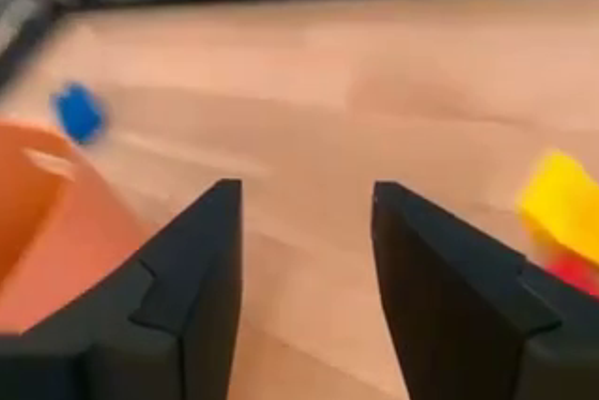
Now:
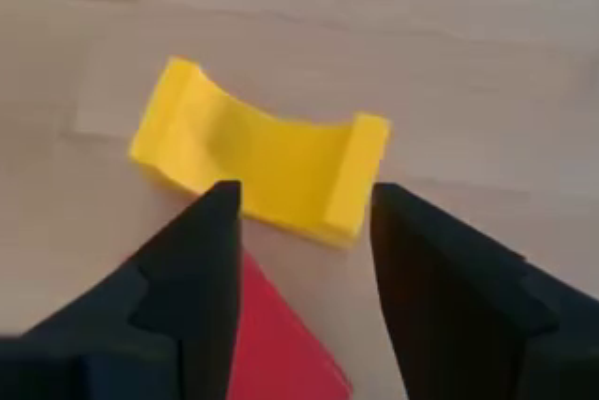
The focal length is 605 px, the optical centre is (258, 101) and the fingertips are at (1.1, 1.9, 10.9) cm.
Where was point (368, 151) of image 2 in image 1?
out of view
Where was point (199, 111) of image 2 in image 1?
[573, 190]
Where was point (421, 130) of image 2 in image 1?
out of view
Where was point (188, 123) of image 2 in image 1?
[564, 196]
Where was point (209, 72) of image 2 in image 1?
[585, 167]
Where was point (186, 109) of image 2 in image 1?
[562, 187]
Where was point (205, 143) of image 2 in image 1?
[577, 213]
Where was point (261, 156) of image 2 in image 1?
out of view
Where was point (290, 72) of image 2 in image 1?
out of view
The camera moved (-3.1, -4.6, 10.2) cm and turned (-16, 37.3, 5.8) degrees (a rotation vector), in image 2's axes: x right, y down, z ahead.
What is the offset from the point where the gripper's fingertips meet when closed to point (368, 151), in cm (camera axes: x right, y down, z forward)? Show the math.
Match in image 1: out of view, so can't triangulate
Estimated depth ≈ 15.3 cm
Right of the camera = (x - centre x) × depth / focal length = (368 - 258) × 15.3 / 605 = 2.8 cm
Down from the camera = (y - centre y) × depth / focal length = (151 - 101) × 15.3 / 605 = 1.3 cm
From the fingertips = (right, down, depth) - fingertips = (2.8, 1.3, 15.3) - (1.1, 1.9, 10.9) = (1.7, -0.6, 4.4) cm
Between the fingers? no
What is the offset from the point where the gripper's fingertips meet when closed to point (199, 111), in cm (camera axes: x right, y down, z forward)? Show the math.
Match in image 1: (573, 190)
Lens distortion: small
Without the rotation = (573, 190) rotated by (16, -37.3, -5.8) degrees = (150, 4)
Disparity in y = 4 - 111 = -107 px
Pixels from centre = 4 - 101 = -97 px
Depth = (focal length × move down - pixels from centre × move ahead) / disparity = (605 × (-4.6) - (-97) × 10.2) / (-107) = (-2783 - (-989.4)) / (-107) = -1793.6 / (-107) = 16.8 cm
Right of the camera = (x - centre x) × depth / focal length = (199 - 258) × 16.8 / 605 = -1.6 cm
Down from the camera = (y - centre y) × depth / focal length = (111 - 101) × 16.8 / 605 = 0.3 cm
From the fingertips = (right, down, depth) - fingertips = (-1.6, 0.3, 16.8) - (1.1, 1.9, 10.9) = (-2.7, -1.6, 5.9) cm
Between the fingers? no
